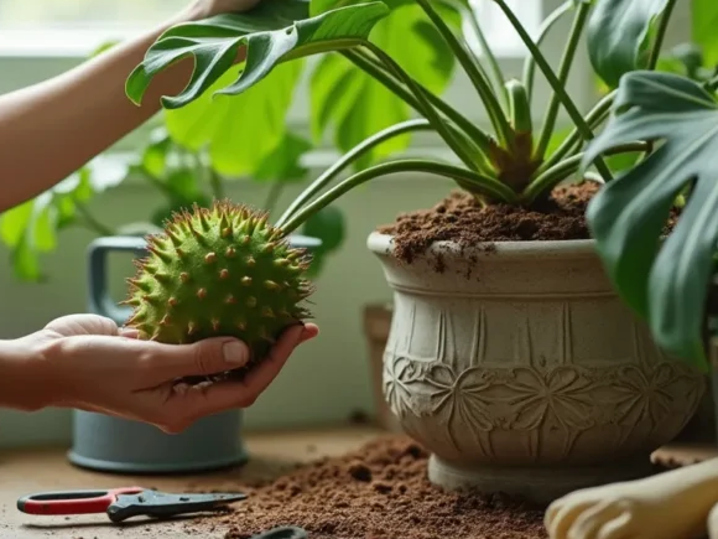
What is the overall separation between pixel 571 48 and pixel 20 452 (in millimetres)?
794

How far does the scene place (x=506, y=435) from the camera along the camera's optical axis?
3.89 feet

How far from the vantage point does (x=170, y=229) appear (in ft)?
3.67

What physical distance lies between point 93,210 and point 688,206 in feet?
3.33

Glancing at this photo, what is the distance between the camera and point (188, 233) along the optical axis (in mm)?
1091

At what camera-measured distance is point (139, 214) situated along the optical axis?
1.77m

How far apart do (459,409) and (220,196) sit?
666mm

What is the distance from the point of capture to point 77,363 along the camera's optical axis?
1.02 metres

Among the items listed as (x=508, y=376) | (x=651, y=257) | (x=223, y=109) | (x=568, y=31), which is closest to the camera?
(x=651, y=257)

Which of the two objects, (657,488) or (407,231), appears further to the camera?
(407,231)

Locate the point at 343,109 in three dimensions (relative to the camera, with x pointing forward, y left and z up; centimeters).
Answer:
(159, 2, 19)

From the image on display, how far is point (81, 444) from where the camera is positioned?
58.3 inches

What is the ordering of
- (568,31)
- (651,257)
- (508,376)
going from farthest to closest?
(568,31) > (508,376) > (651,257)

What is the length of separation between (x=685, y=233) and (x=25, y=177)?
728 mm

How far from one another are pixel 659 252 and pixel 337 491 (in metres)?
0.49

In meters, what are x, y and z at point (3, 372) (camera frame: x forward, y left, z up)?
(1.01, 0.26, -0.08)

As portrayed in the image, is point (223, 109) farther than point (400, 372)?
Yes

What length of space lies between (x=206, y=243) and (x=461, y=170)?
0.26m

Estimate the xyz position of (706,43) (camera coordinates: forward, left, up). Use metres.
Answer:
(1.67, -0.42, 0.27)

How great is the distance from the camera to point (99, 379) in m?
1.03

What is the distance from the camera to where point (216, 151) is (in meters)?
1.58

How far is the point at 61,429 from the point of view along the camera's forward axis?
67.9 inches
